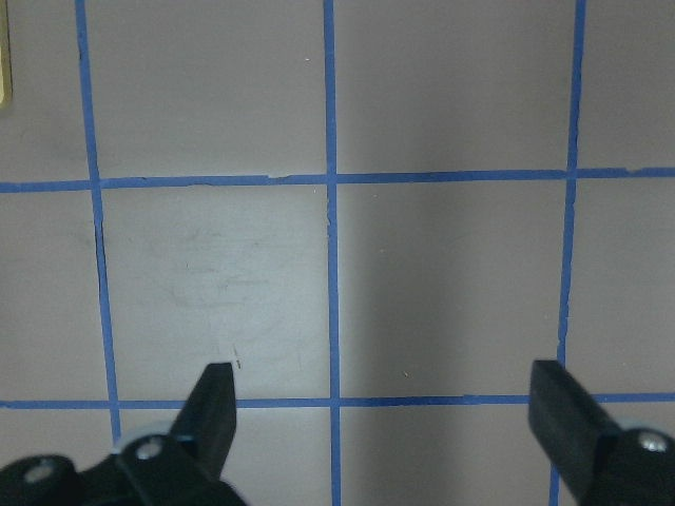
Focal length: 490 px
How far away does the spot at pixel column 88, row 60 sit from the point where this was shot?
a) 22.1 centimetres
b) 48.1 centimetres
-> b
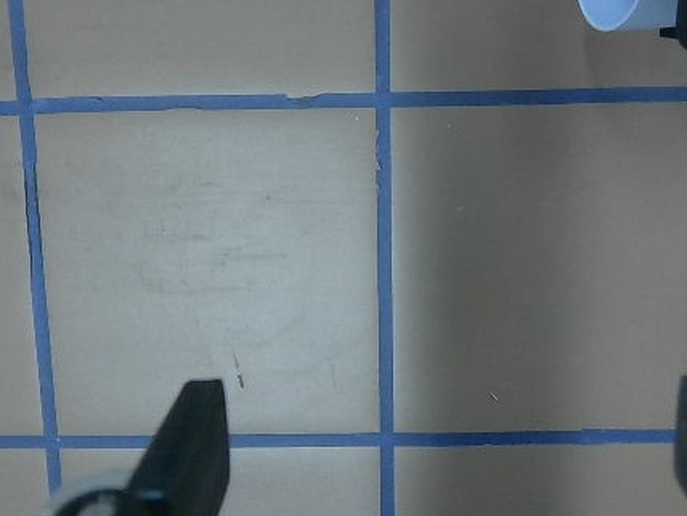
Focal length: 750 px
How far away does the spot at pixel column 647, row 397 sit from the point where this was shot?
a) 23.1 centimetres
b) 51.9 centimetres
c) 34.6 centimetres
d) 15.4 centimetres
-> b
